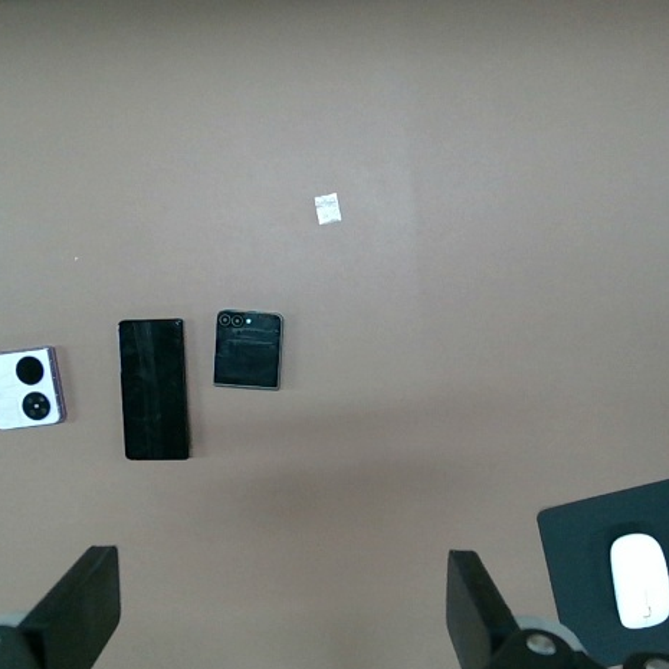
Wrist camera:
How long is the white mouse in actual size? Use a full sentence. The true length of the white mouse, not its pixel size, is 109 mm.
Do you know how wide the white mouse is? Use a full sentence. The breadth of the white mouse is about 61 mm.
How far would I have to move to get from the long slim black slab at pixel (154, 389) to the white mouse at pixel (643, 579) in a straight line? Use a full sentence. The vector from the long slim black slab to the white mouse has a length of 586 mm.
